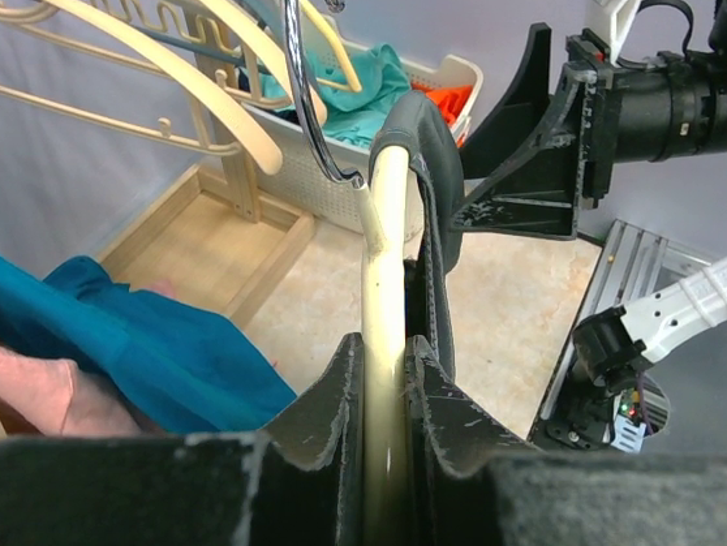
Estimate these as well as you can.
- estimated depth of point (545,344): 727 millimeters
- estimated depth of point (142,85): 834 millimeters
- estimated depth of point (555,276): 795 millimeters
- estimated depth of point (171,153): 935 millimeters
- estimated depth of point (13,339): 329 millimeters
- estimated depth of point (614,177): 803 millimeters
